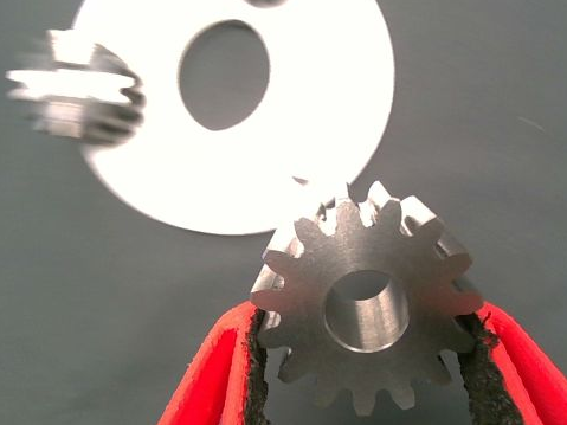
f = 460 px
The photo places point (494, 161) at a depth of eighteen centimetres.
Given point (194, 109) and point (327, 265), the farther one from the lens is point (194, 109).
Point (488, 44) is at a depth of eighteen centimetres.
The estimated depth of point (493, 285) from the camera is eighteen centimetres.
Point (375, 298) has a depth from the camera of ten centimetres.
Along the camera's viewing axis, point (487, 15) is eighteen centimetres out.
